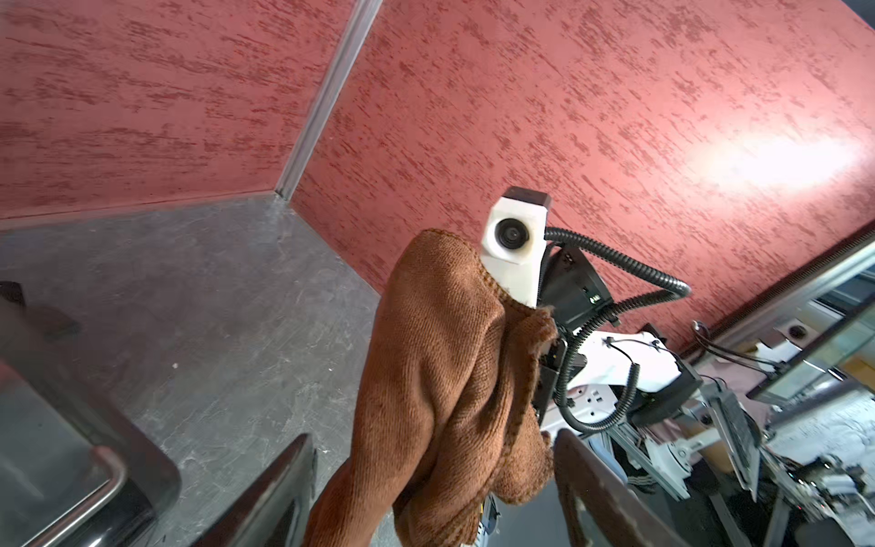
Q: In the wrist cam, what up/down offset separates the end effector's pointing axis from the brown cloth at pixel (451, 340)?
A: up by 0.2 centimetres
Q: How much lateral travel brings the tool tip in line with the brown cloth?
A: right by 0.7 centimetres
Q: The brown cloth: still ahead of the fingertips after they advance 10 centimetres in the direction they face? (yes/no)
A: no
